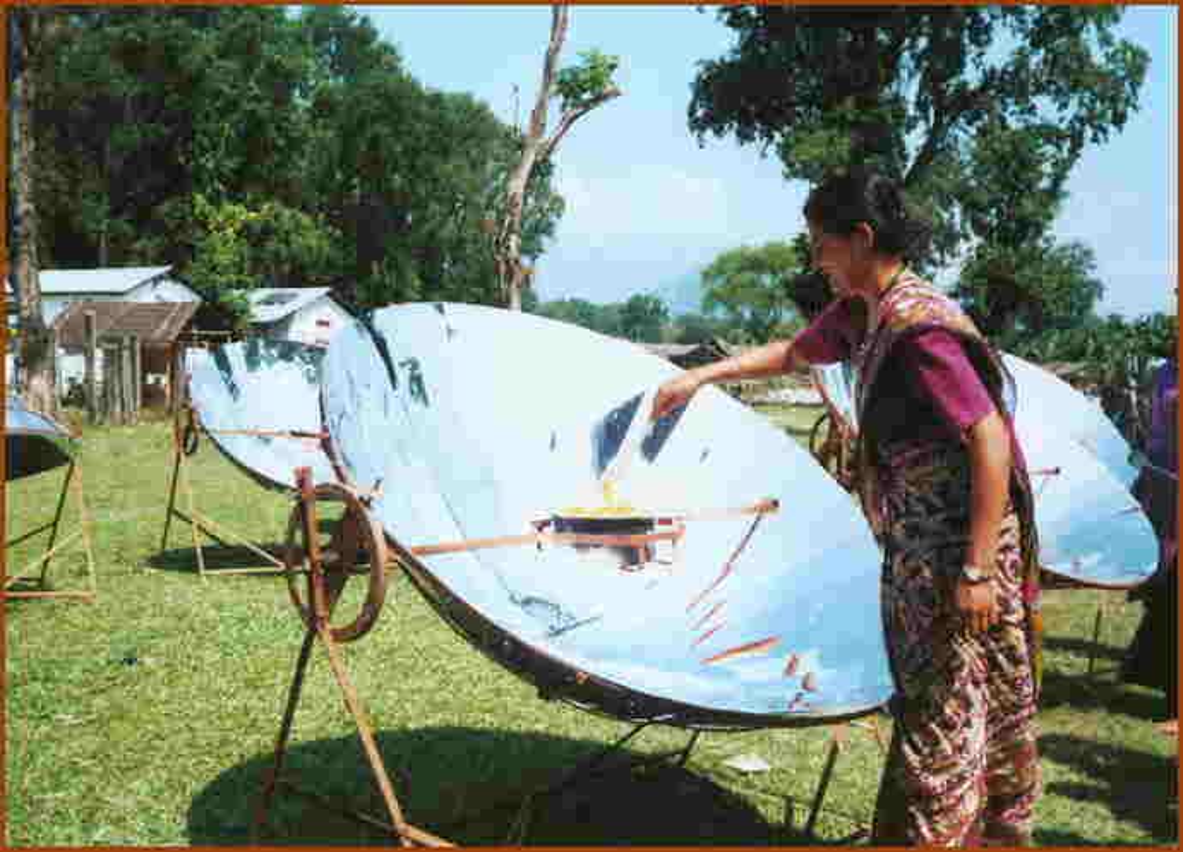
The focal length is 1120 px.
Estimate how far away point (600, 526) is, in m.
3.85
